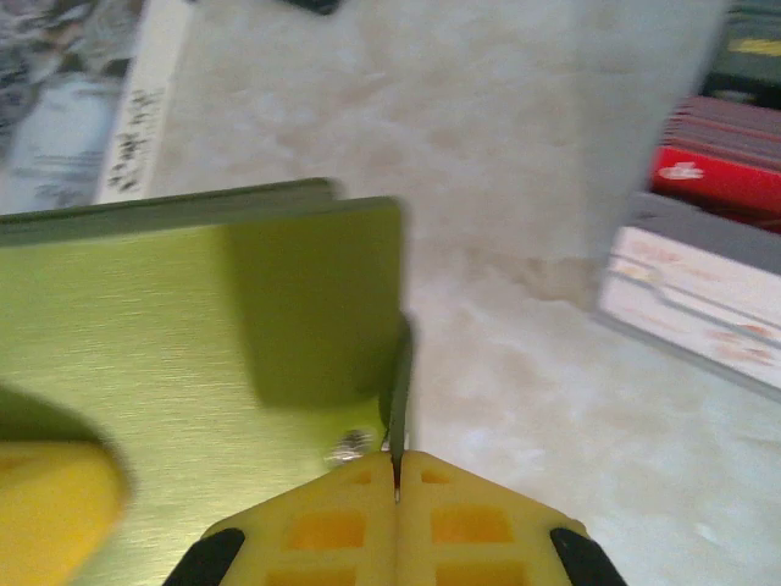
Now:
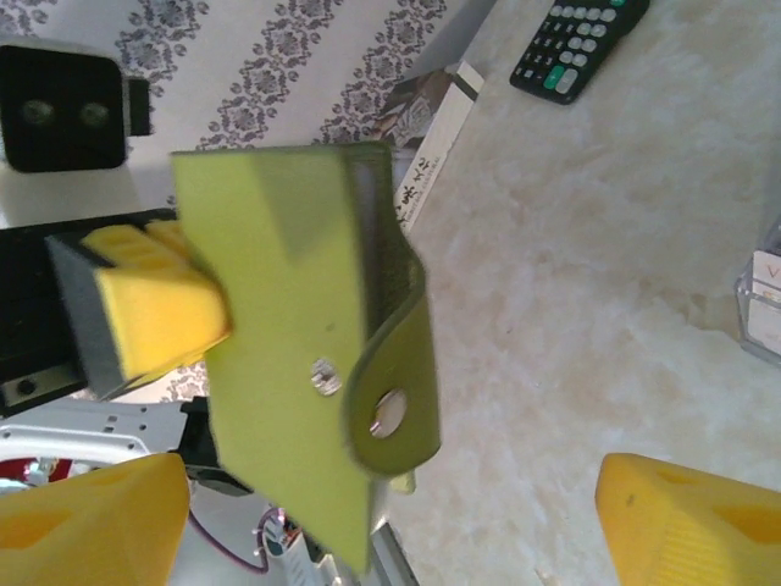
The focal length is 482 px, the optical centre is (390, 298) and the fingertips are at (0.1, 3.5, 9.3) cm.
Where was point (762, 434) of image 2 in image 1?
[625, 410]
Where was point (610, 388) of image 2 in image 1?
[460, 382]
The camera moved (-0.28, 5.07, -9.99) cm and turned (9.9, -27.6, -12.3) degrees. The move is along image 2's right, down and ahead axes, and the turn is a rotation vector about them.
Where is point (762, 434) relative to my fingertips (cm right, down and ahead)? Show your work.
Match in image 1: (625, 410)
Lens distortion: small
Corrected for the turn = (625, 410) rotated by (-9.9, 27.6, 12.3) degrees = (1021, 704)
Shift in y = 704 - 434 = 270 px
Pixels from centre = 704 - 298 = 406 px
Depth = (focal length * move down - pixels from centre * move ahead) / shift = (482 * 5.07 - 406 * (-9.99)) / 270 = (2443.74 - (-4055.94)) / 270 = 6499.68 / 270 = 24.1 cm
Right of the camera ~ 18.9 cm
Down from the camera ~ 6.9 cm
From the fingertips = (right, down, depth) - fingertips = (18.9, 6.9, 24.1) - (0.1, 3.5, 9.3) = (18.8, 3.4, 14.8) cm
Would the fingertips close on that exact spot? no
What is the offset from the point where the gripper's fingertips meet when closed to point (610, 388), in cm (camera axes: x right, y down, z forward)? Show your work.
Match in image 1: (460, 382)
Lens distortion: small
Corrected for the turn = (460, 382) rotated by (-9.9, 27.6, 12.3) degrees = (711, 548)
Shift in y = 548 - 388 = 160 px
Pixels from centre = 548 - 298 = 250 px
Depth = (focal length * move down - pixels from centre * move ahead) / shift = (482 * 5.07 - 250 * (-9.99)) / 160 = (2443.74 - (-2497.5)) / 160 = 4941.24 / 160 = 30.9 cm
Right of the camera ~ 14.2 cm
Down from the camera ~ 5.9 cm
From the fingertips = (right, down, depth) - fingertips = (14.2, 5.9, 30.9) - (0.1, 3.5, 9.3) = (14.1, 2.4, 21.6) cm
Would the fingertips close on that exact spot? no
